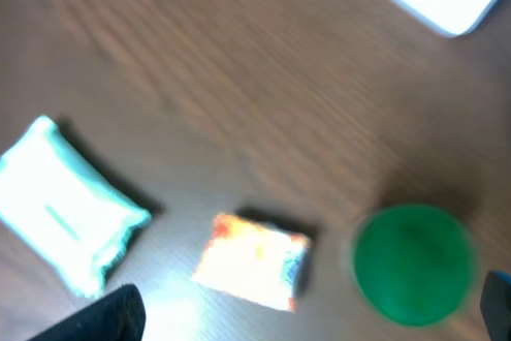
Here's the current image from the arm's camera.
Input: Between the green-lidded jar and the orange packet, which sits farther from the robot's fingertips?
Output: the orange packet
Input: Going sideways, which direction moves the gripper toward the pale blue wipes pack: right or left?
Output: left
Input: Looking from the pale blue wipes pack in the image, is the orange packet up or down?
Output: down
